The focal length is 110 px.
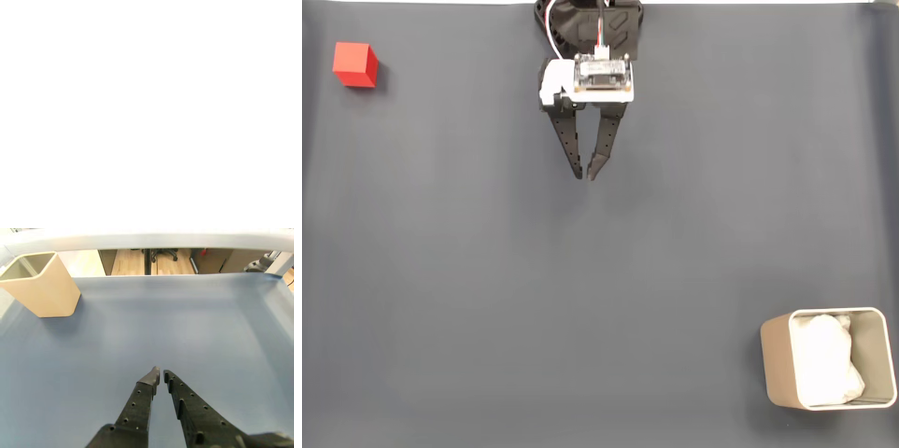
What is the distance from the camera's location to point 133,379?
247mm

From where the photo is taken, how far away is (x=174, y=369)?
25.5 cm
